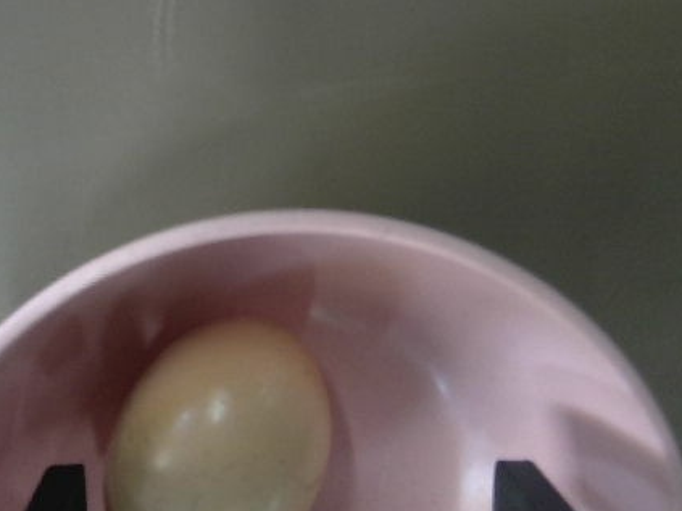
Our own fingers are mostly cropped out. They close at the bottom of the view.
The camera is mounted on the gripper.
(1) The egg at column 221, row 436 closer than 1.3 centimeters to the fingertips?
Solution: No
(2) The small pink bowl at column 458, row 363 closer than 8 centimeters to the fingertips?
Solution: Yes
